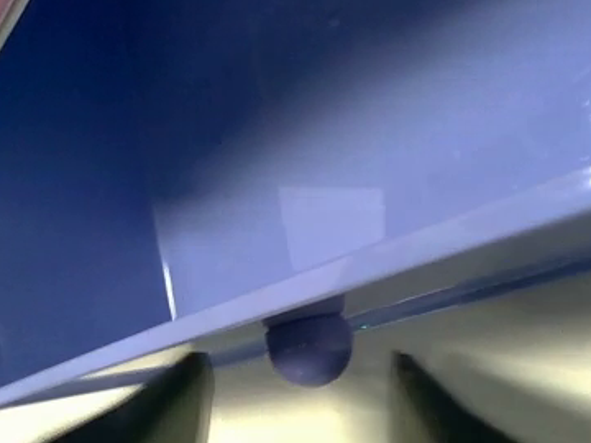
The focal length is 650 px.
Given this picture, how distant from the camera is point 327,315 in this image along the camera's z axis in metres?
0.13

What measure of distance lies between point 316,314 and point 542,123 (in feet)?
0.21

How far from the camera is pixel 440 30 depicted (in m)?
0.16

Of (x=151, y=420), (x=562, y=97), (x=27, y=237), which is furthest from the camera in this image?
(x=27, y=237)

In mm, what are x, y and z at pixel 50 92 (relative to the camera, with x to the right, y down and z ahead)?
(-87, -45, 239)

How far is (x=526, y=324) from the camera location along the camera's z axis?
0.14 meters

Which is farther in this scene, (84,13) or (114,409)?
(84,13)

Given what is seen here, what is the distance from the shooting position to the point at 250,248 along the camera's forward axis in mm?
216

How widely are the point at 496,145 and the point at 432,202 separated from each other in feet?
0.07

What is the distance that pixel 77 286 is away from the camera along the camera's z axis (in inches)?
8.78

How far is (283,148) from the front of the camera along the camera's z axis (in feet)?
0.67

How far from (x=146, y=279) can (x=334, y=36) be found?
114 mm

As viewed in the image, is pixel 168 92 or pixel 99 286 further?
pixel 168 92

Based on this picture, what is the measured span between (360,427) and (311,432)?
2.2 cm

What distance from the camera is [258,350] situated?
8.16 inches

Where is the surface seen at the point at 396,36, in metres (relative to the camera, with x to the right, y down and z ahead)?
(0.026, -0.047, 0.170)

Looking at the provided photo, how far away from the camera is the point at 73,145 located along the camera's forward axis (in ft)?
0.78

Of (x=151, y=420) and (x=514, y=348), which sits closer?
(x=151, y=420)

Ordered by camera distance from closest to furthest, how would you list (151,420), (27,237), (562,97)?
(151,420)
(562,97)
(27,237)

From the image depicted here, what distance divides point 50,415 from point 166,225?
170 mm

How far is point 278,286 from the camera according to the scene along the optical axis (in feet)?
0.29

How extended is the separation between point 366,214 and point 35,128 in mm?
125

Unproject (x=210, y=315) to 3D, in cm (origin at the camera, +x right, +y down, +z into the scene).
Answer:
(-1.3, 1.5, 9.9)
